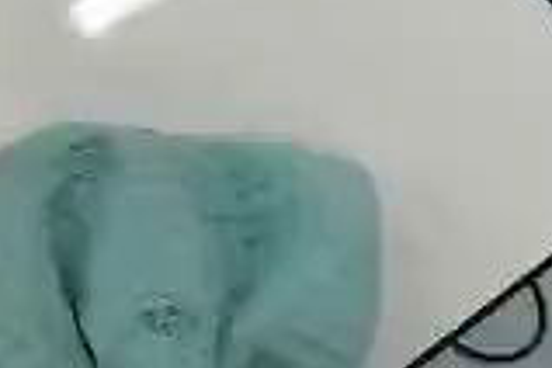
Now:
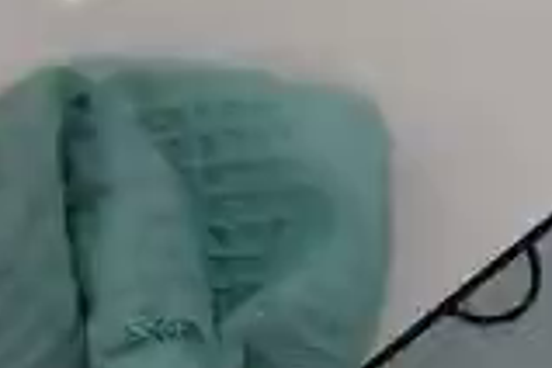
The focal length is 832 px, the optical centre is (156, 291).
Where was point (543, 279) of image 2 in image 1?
[548, 321]
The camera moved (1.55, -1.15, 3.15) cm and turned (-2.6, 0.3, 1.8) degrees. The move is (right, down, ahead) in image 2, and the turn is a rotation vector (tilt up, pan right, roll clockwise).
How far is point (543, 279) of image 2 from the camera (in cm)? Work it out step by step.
Same point in image 1: (548, 321)
Lens distortion: small
With the camera's turn undone = (548, 321) rotated by (2.6, -0.3, -1.8) degrees = (543, 271)
Disparity in y = 271 - 279 = -8 px, too small to triangulate
Estimated depth ~ 100.2 cm
